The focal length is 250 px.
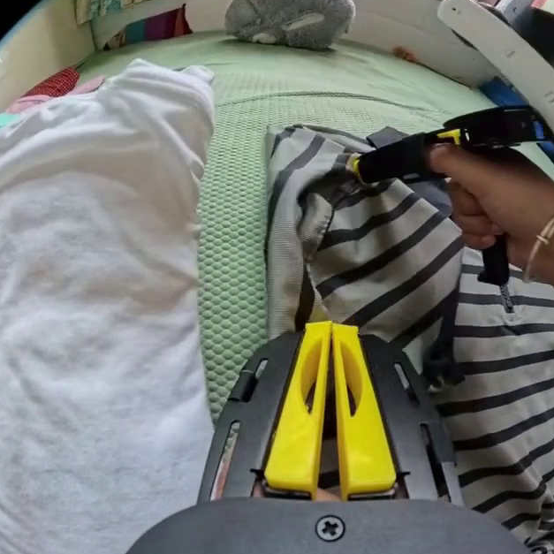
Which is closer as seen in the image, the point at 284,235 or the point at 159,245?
the point at 159,245

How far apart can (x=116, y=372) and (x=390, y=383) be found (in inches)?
4.32

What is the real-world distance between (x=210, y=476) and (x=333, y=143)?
305mm

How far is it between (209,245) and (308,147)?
15.7 centimetres

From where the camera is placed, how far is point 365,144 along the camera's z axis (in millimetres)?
278

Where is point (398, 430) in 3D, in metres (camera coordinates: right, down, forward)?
(0.036, 0.046, 0.059)

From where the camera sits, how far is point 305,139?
26.5 cm

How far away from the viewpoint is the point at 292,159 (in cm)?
24.0

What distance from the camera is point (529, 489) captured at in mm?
83

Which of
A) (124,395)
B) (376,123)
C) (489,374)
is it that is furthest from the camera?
(376,123)

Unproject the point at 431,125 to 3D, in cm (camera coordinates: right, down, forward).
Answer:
(25.7, -30.0, 36.6)

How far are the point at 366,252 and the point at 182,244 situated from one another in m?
0.127

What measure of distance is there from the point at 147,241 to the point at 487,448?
0.895 feet

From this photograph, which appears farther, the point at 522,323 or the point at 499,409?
the point at 522,323

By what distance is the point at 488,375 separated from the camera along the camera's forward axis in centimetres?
14.8

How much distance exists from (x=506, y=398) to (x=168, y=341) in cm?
26.4

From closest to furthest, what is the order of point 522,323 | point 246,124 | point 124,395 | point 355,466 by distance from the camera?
1. point 355,466
2. point 124,395
3. point 522,323
4. point 246,124

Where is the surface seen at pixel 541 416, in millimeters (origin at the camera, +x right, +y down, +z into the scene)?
(259, 123, 121)

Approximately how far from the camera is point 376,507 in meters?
0.035

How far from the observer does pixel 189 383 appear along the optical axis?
0.353ft

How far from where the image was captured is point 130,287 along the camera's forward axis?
101mm

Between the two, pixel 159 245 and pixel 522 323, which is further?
pixel 522 323

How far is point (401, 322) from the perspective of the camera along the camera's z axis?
6.25 inches
